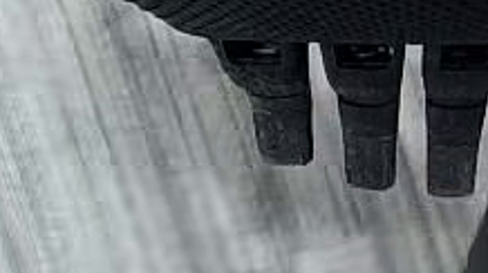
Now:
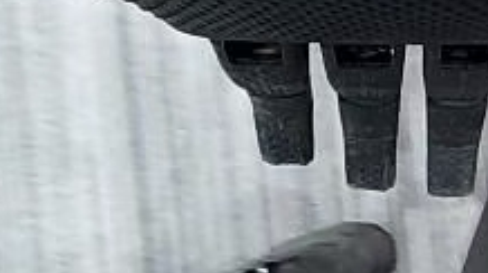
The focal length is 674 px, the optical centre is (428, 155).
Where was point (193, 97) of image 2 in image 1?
[64, 199]
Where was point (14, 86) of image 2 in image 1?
out of view
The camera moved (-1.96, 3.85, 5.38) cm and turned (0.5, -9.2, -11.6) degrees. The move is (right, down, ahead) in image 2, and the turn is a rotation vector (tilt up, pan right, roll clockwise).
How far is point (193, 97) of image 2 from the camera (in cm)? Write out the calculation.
Same point in image 1: (64, 199)
Lens distortion: small
Without the rotation = (64, 199) rotated by (-0.5, 9.2, 11.6) degrees = (191, 143)
Shift in y = 143 − 97 = 46 px
Pixels from centre = 143 − 155 = -12 px
Depth = (focal length × move down − pixels from centre × move ahead) ÷ shift = (674 × 3.85 − (-12) × 5.38) ÷ 46 = (2594.9 − (-64.56)) ÷ 46 = 2659.46 ÷ 46 = 57.8 cm
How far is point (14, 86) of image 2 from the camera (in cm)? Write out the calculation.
Same point in image 1: out of view, so can't triangulate
Depth by eye ≈ 55.1 cm
